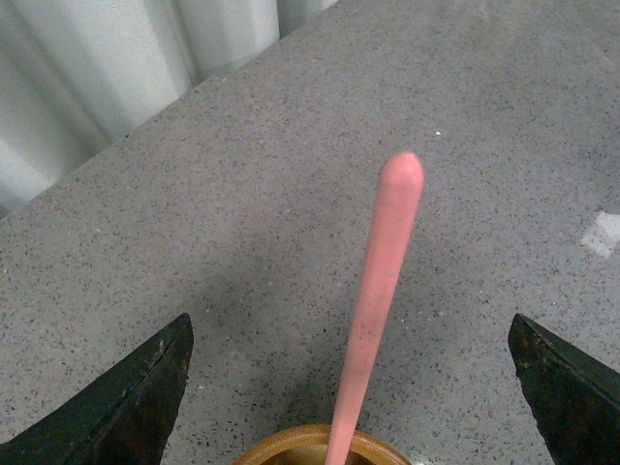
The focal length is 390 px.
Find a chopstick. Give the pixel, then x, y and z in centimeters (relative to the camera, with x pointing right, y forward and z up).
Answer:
[380, 281], at (1.5, 8.1, -0.9)

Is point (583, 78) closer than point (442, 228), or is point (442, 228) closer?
point (442, 228)

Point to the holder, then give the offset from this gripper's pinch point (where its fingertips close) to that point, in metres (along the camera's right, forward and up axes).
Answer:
(282, 447), offset (-0.017, 0.028, -0.048)

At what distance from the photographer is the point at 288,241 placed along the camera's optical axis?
0.296m

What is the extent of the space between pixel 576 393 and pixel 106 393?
9.2 cm

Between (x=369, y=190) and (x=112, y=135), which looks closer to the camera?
(x=369, y=190)

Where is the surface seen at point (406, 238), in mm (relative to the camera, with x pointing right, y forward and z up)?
(19, 74, 0)

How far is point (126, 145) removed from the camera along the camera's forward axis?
0.335 meters

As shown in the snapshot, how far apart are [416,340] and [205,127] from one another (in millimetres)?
251

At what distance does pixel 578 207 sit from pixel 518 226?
5.7 centimetres

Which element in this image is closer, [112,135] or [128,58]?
[128,58]

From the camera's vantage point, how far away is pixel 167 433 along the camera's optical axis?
0.285 ft

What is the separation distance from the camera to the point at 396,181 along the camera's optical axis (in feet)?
0.216

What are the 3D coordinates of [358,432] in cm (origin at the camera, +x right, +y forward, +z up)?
(1.6, 12.9, -6.6)

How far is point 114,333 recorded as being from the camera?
264 mm

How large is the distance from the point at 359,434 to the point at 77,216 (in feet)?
0.918

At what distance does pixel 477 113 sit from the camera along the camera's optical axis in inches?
14.01

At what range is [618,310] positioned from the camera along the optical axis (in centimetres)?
27.5

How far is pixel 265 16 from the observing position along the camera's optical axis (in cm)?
37.6
